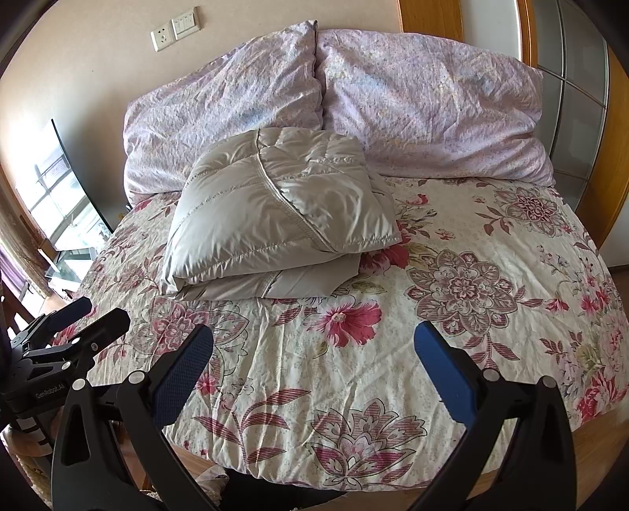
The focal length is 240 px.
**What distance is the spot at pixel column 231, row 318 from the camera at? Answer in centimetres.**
28.5cm.

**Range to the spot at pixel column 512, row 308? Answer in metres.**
0.224m.

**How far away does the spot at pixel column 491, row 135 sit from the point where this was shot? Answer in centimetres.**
35.1cm.

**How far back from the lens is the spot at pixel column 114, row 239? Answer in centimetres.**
49.0cm.

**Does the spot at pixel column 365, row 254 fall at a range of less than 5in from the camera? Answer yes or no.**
No.

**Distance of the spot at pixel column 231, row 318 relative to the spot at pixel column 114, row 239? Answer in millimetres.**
496mm.

